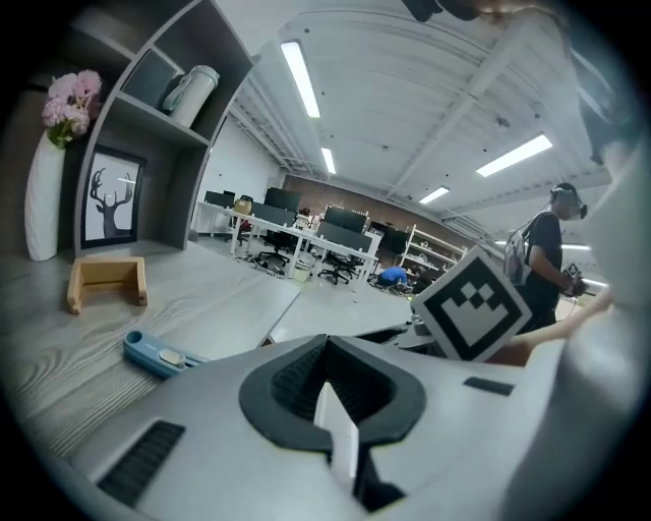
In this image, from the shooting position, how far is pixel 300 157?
390.2 centimetres

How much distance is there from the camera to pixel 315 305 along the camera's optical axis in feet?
6.032

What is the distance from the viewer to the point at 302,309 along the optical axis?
5.390 ft

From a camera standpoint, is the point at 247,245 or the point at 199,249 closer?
the point at 199,249

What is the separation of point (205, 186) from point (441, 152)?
15.010 feet

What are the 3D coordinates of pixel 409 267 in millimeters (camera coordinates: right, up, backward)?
(2501, -218, -4152)

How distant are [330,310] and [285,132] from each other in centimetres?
369.9

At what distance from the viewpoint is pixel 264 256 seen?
290.3cm

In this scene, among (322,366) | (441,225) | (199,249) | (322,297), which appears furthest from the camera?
(441,225)

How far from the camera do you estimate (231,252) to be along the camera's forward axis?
2.513 meters

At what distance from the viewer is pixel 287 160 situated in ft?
13.649

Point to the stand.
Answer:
[105, 281]

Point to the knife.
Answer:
(157,352)

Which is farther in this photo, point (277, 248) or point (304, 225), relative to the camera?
point (277, 248)

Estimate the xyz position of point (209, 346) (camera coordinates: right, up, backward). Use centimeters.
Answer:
(-11.8, -9.0, -12.5)

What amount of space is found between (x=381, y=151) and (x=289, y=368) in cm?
370.4

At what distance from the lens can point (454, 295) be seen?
0.080 metres

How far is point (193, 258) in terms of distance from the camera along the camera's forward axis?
0.973 feet

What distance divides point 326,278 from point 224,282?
2.905 metres
